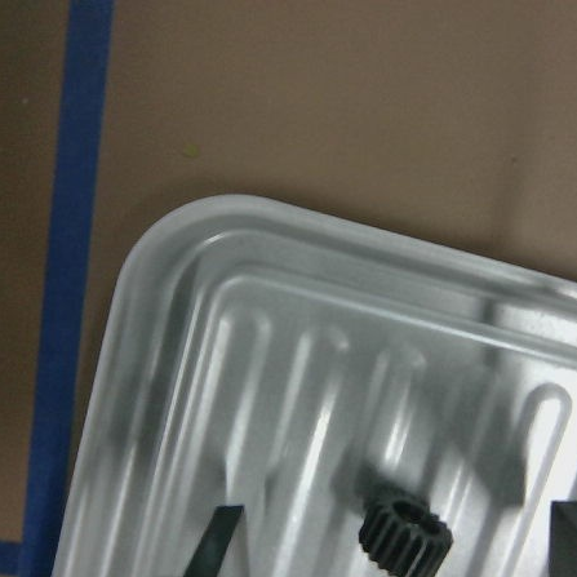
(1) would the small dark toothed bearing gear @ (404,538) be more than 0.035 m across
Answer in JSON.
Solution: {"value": false}
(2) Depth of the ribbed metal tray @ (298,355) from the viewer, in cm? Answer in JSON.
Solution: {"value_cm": 15.1}
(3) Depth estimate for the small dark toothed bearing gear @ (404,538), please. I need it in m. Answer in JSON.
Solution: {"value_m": 0.140}
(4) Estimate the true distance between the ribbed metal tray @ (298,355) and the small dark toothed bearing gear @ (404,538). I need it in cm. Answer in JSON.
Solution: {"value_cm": 5.0}
